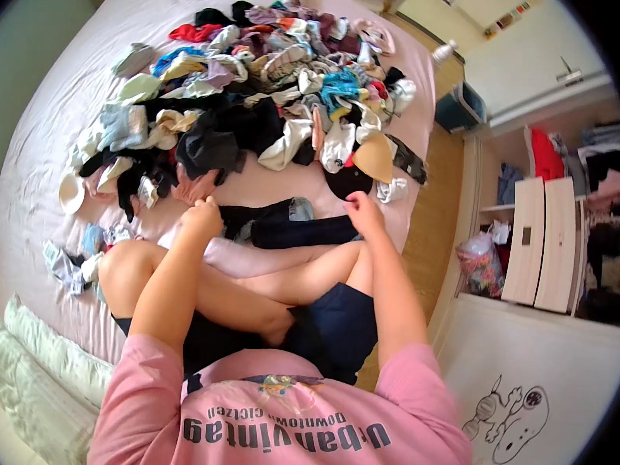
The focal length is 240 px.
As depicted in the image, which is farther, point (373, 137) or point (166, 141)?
point (373, 137)

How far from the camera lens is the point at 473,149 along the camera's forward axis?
1.07m

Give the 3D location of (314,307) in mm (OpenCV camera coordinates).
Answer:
(10, 148, 453)

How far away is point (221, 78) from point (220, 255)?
39.8 centimetres

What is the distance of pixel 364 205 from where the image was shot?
1.582ft

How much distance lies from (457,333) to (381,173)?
905mm

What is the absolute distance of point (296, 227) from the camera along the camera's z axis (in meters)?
0.54

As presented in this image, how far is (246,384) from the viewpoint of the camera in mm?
242

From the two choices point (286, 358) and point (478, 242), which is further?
point (478, 242)

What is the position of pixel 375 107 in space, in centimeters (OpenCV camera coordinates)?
(17.4, -31.6, 53.1)

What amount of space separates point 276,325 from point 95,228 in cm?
49.4

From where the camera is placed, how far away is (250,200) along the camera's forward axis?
527mm

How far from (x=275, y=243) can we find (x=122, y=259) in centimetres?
31.9

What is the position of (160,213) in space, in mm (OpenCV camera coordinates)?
(-349, -48, 478)

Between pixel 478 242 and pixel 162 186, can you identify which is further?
pixel 478 242

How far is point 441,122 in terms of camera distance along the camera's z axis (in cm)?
111.2

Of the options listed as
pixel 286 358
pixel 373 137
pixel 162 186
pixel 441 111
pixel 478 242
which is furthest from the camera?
pixel 441 111

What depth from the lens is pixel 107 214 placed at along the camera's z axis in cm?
43.5

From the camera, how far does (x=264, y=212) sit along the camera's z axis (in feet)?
1.72

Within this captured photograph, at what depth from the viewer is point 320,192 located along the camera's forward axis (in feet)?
1.84

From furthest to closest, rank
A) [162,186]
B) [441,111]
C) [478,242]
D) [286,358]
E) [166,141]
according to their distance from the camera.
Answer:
[441,111], [478,242], [162,186], [166,141], [286,358]

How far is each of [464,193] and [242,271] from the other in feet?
3.93

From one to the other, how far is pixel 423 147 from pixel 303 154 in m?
0.40
